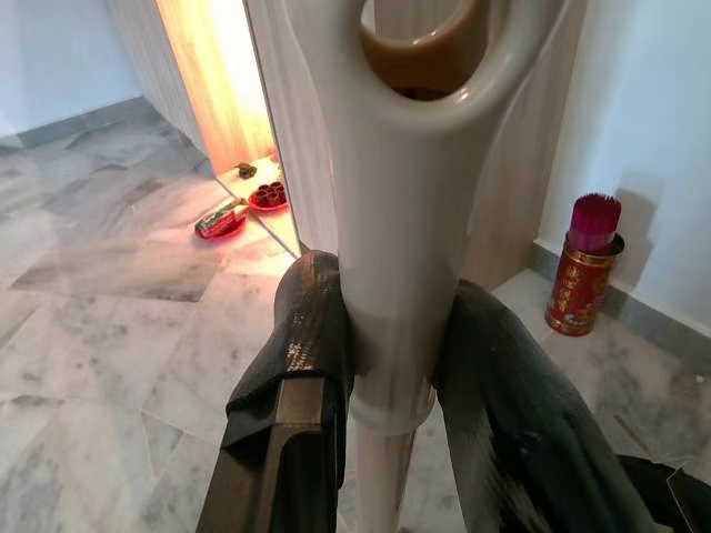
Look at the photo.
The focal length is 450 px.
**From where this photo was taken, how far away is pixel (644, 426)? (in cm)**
about 83.3cm

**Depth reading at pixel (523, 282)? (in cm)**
about 113.1cm

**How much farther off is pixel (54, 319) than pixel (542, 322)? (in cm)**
about 18.6cm

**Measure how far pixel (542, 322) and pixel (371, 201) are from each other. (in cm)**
about 106.1cm

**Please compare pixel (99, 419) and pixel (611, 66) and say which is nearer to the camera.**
pixel (611, 66)

